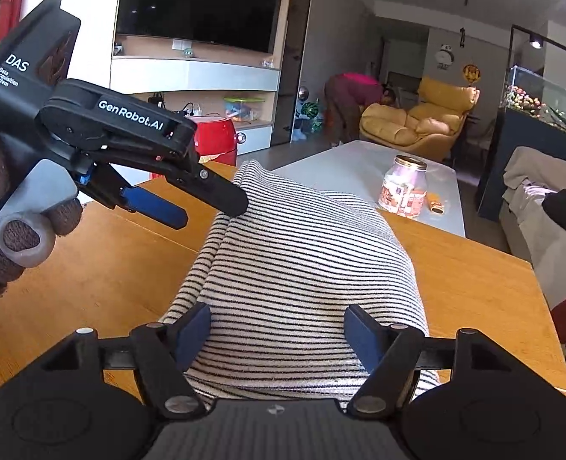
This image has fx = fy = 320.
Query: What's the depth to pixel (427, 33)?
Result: 4.8 metres
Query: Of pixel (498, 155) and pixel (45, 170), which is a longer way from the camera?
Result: Pixel (498, 155)
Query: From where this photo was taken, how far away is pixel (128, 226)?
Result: 0.3 metres
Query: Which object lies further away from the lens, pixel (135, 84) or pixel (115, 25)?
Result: Pixel (135, 84)
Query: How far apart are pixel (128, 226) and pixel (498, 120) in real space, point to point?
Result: 2.8 metres
